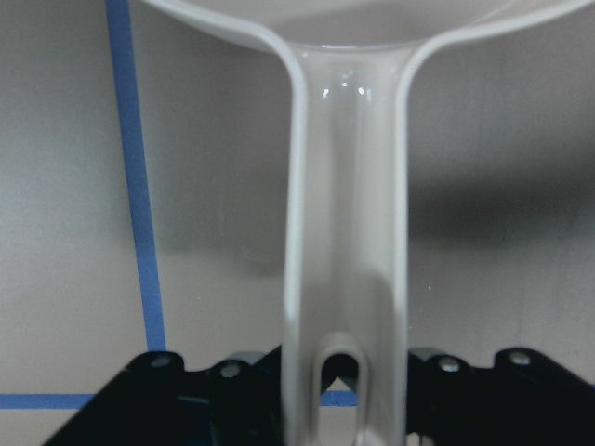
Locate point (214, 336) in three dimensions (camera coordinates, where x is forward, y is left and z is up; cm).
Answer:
(22.2, 4.6, -5.9)

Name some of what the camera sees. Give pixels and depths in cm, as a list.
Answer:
- dustpan handle (344, 233): 16.1 cm

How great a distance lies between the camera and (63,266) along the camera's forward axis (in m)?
0.212

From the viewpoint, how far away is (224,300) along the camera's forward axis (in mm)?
217

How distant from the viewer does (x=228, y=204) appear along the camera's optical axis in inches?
8.06

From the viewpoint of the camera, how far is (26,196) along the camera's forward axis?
20.3 centimetres

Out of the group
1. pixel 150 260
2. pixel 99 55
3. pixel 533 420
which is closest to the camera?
pixel 533 420

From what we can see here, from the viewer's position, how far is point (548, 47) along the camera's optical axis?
189 mm

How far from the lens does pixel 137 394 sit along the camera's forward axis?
0.096m

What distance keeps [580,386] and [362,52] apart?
5.24 inches

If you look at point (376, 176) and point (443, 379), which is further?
point (376, 176)

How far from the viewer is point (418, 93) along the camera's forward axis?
193mm

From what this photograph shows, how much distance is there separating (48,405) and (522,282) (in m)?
0.255

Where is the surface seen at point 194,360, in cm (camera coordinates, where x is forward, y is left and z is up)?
(22.5, 5.7, -7.2)

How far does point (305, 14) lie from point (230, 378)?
149 mm

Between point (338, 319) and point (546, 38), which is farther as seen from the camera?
point (546, 38)

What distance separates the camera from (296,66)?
15.7cm

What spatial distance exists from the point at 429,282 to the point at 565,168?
0.270 feet
